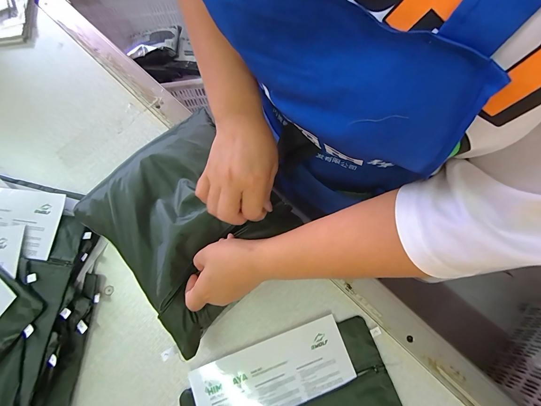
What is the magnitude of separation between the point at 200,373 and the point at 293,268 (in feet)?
0.711

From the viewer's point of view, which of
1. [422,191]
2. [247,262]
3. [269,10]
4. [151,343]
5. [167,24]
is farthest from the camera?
[167,24]

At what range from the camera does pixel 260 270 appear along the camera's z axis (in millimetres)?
283

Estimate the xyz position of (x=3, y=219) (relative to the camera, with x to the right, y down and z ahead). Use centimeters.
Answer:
(-39.6, 2.5, 39.2)

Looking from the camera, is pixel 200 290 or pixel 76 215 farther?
pixel 76 215

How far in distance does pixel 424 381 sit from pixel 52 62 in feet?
2.733

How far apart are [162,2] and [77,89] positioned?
1203 millimetres

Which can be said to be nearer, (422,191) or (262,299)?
(422,191)

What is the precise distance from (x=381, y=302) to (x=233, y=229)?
0.234m

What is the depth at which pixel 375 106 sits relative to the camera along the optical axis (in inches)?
6.06

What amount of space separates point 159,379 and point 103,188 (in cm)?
27.5

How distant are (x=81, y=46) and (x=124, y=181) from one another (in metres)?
0.371

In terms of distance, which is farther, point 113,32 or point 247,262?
point 113,32

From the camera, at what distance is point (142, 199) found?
0.358m

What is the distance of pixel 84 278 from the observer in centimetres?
38.7

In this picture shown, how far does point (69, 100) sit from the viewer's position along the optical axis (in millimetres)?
488

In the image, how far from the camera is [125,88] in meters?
0.495

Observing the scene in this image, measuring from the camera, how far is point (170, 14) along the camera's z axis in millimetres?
1368

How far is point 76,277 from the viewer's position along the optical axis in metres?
0.380

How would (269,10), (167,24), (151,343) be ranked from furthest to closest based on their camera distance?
(167,24)
(151,343)
(269,10)

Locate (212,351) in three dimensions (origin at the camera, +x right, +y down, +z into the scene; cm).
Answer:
(-7.9, 20.4, 36.4)

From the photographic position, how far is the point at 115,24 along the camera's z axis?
1382 mm

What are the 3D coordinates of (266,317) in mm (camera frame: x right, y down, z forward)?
(-6, 163, 376)
